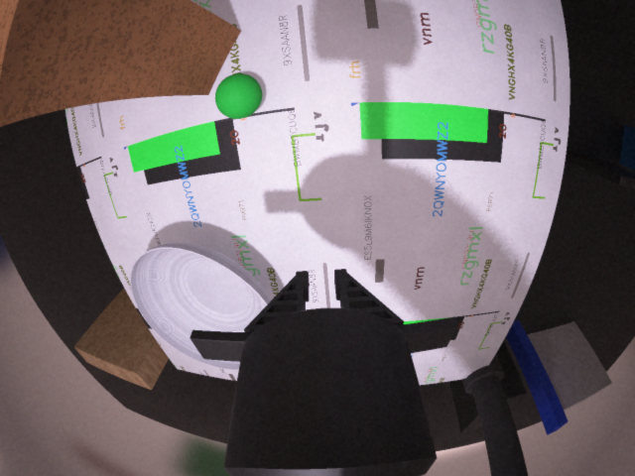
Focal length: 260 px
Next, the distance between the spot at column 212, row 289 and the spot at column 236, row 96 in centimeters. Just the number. 25.7
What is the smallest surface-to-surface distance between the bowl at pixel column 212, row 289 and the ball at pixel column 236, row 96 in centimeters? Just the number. 13.0
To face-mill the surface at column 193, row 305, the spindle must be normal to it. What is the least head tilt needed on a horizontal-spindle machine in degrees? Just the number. 60
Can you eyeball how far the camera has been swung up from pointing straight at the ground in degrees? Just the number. 29
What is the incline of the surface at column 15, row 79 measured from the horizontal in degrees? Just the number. 90
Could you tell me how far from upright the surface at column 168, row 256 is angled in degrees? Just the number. 49
